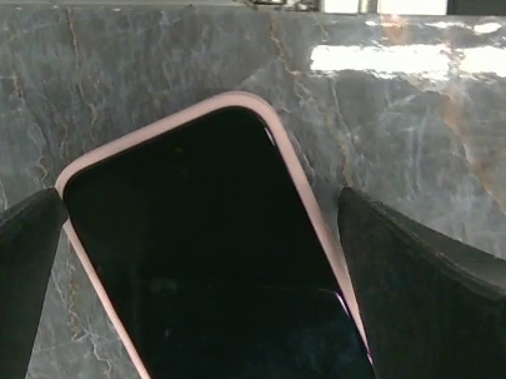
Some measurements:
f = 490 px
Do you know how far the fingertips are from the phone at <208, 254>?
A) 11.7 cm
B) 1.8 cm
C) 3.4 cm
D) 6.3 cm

B

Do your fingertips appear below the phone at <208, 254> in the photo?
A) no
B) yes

A

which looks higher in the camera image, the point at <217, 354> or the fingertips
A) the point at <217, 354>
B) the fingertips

B

